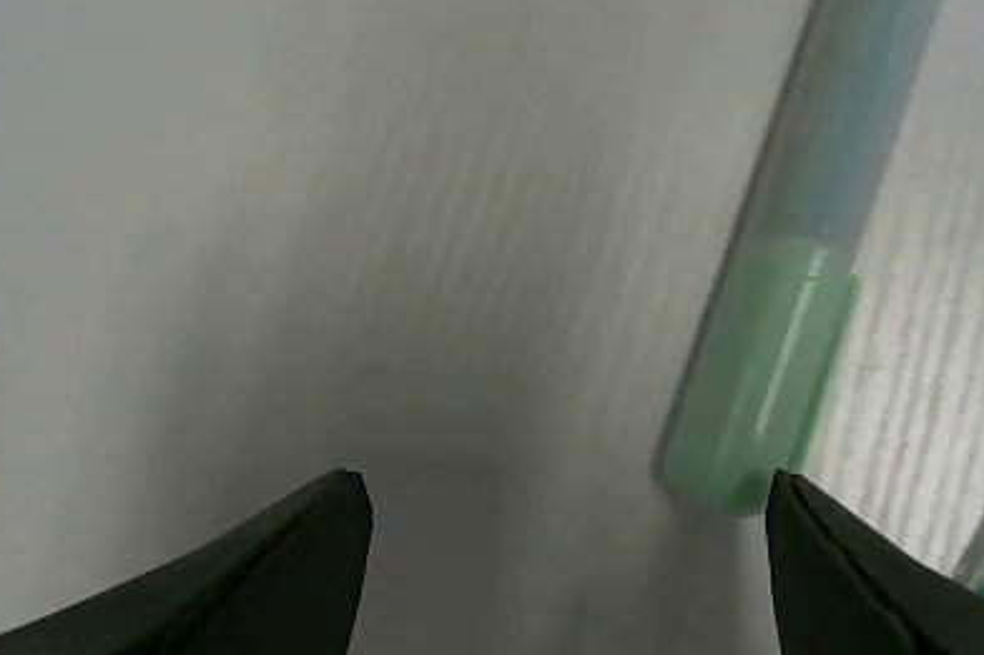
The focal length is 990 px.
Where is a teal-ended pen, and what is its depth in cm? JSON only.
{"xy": [789, 287], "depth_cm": 15.7}
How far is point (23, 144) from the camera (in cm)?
18.5
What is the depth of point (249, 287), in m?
0.182
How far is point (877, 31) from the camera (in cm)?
17.0
